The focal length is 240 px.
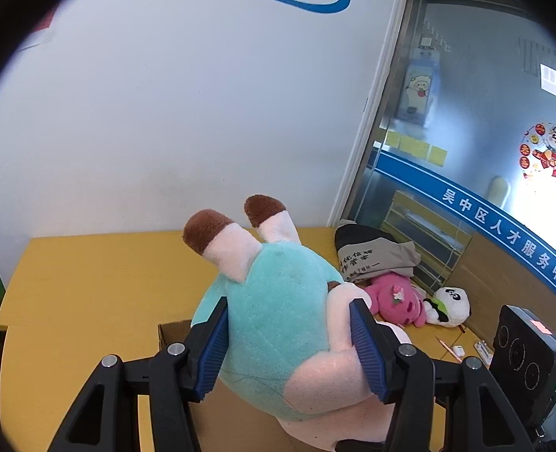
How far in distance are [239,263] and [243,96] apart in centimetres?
71.5

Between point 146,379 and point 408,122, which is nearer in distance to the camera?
point 146,379

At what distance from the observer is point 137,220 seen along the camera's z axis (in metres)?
0.711

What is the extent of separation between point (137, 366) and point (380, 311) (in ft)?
2.181

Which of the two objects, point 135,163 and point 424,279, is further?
point 424,279

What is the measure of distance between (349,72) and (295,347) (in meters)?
0.996

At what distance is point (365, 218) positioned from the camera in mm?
1125

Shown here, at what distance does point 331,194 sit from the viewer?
107.0 centimetres

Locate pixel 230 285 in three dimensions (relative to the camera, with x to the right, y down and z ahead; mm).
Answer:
(-24, 29, 116)

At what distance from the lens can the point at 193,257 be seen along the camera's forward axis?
68.6cm

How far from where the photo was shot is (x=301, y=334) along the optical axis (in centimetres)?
9.5

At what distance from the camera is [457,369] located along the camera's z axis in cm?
5.7

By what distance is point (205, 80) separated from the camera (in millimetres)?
600

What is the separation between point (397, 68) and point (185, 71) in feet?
2.891

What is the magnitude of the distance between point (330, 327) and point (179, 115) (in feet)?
2.353

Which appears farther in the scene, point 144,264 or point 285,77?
point 285,77

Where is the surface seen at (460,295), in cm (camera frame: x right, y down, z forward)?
(61.0, 22.4, 60.9)

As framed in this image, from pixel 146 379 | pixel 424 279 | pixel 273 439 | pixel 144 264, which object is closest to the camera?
pixel 146 379

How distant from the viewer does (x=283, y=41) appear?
24.61 inches

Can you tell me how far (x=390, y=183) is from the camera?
0.984 meters

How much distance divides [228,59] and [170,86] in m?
0.191

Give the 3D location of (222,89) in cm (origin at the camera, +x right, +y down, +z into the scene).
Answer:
(-17.3, -42.0, 63.9)

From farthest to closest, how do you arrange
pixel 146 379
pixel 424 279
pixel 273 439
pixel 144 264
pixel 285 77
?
pixel 424 279 > pixel 285 77 > pixel 144 264 > pixel 273 439 > pixel 146 379
